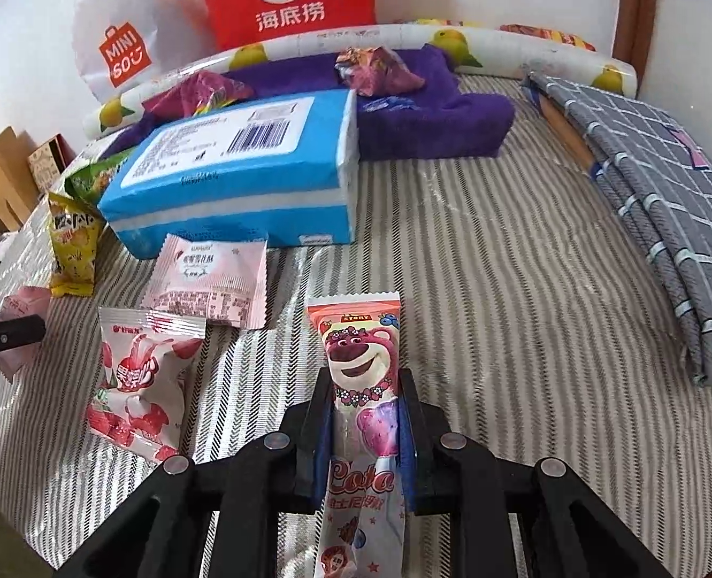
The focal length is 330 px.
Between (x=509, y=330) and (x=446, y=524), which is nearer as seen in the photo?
(x=446, y=524)

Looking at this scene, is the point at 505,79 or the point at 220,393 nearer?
the point at 220,393

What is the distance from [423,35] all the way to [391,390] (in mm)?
396

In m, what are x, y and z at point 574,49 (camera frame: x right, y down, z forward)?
(0.293, -0.329, 0.282)

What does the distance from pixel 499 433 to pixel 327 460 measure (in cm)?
7.3

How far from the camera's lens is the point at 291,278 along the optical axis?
0.170 meters

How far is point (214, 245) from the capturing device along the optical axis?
0.532 ft

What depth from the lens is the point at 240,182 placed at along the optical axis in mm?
145

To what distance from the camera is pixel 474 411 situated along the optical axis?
0.122 meters

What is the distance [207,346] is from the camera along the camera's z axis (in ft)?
0.492

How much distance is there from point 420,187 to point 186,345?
0.166 m

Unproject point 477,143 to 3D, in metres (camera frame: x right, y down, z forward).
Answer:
(0.087, -0.106, 0.210)

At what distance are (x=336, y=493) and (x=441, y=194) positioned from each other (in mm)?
179

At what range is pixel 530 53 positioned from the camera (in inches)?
11.63

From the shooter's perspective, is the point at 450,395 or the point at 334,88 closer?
the point at 450,395

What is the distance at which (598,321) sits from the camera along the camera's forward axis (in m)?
0.136

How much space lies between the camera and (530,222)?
0.594 ft

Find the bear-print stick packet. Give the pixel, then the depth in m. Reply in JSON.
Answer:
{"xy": [364, 444], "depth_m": 0.093}
